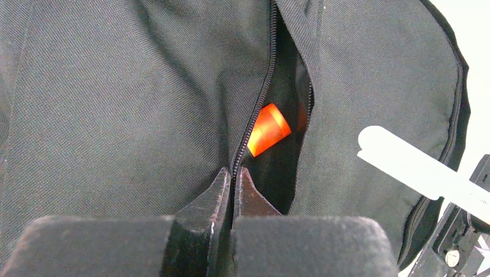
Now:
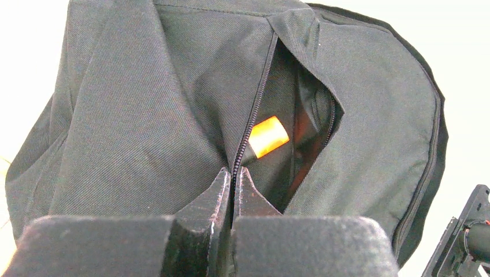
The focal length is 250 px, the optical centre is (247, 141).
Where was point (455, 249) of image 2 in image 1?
[457, 223]
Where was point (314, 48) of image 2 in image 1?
[316, 22]
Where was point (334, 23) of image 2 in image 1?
out of view
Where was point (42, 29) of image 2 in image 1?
out of view
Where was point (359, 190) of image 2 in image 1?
[367, 186]
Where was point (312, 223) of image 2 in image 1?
on the gripper
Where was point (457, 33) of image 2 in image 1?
out of view
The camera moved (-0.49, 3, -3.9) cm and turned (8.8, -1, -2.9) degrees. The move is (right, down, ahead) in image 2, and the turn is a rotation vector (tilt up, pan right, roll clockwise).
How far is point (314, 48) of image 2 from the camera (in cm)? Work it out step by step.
In image 1: (316, 22)
Lens distortion: small
With the camera's turn undone = (316, 22) rotated by (-8.8, 1, 2.9) degrees = (321, 69)
Parallax in y = 69 − 48 = 21 px
Pixels from centre = 69 − 141 = -72 px
Depth = (focal length × move down − pixels from centre × move ahead) ÷ parallax = (250 × 3 − (-72) × (-3.9)) ÷ 21 = (750 − 280.8) ÷ 21 = 469.2 ÷ 21 = 22.3 cm
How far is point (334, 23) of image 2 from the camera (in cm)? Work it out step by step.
In image 1: out of view, so can't triangulate
Depth ≈ 25.9 cm
